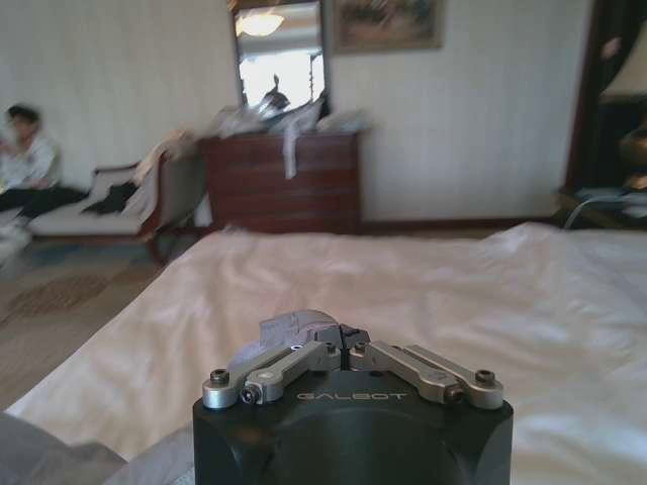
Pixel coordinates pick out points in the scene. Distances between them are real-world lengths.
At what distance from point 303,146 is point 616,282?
217.6cm

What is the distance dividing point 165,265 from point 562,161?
3.144 meters

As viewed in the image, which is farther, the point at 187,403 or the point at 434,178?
the point at 434,178

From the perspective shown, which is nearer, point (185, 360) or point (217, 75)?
point (185, 360)

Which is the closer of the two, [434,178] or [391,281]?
[391,281]

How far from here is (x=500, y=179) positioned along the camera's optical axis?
316.8 cm

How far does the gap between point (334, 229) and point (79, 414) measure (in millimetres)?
2375

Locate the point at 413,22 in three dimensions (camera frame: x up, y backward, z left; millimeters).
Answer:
(1613, -2851, -689)

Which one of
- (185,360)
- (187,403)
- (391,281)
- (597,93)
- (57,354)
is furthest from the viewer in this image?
(597,93)

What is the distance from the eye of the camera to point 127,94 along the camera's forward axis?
3269mm

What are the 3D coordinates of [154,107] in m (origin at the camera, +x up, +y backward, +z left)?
(1.147, -3.285, 1.374)

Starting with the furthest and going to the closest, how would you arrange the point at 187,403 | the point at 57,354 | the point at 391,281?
the point at 57,354, the point at 391,281, the point at 187,403

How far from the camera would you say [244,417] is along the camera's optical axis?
0.350 feet

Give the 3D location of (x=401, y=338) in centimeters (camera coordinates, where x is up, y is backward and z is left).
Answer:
(-19.7, -82.9, -17.4)

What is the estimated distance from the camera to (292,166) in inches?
109.72

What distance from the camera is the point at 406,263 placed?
3.995 ft

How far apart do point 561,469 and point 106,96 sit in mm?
3811

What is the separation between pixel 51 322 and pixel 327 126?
2.100 metres

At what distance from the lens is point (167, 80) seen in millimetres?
3193

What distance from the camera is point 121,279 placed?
9.062 ft

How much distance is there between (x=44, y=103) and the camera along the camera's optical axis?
11.091 ft

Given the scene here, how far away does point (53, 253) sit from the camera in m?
3.371

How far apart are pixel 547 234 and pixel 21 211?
3610 millimetres
